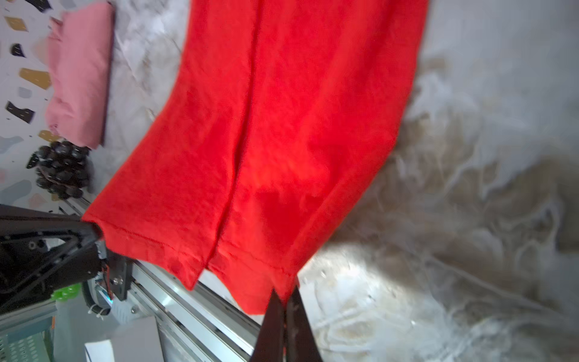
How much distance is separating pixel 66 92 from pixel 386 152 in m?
0.55

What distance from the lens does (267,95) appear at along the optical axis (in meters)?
0.17

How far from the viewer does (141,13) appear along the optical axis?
0.31 metres

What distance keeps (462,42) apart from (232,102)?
16.9cm

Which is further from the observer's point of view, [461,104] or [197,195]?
[197,195]

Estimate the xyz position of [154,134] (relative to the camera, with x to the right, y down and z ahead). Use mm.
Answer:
(-129, -41, 201)

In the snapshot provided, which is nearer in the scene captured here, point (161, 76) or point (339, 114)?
point (339, 114)

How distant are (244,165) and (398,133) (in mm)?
124

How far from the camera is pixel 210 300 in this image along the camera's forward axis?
22.7 centimetres

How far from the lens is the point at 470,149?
0.376 feet

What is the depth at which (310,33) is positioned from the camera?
15.4 cm

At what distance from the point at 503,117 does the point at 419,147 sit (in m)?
0.04

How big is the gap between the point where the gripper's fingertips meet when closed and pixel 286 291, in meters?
0.01

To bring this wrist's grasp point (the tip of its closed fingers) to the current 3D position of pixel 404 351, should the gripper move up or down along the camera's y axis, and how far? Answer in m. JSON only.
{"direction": "down", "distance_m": 0.053}

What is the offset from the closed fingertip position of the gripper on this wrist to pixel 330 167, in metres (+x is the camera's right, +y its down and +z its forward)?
(0.033, -0.058, 0.050)

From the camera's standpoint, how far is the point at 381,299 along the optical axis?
0.449 ft

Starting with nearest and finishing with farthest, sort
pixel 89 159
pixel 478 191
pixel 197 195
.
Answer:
1. pixel 478 191
2. pixel 197 195
3. pixel 89 159

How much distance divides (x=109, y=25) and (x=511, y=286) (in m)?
0.57

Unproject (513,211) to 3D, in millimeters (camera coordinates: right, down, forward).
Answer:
(119, 16, 106)

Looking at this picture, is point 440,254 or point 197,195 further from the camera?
point 197,195

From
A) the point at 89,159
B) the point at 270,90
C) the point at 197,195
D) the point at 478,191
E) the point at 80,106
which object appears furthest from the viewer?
the point at 89,159

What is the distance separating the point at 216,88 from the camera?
200 millimetres

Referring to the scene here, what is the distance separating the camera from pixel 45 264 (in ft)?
0.53

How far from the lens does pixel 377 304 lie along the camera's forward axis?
0.14 metres

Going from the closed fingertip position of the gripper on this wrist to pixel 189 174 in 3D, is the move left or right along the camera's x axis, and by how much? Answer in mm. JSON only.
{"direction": "left", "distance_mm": 91}

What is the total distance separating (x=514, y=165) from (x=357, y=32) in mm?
112

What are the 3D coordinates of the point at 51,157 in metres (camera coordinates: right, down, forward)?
(-0.460, -0.040, 0.399)
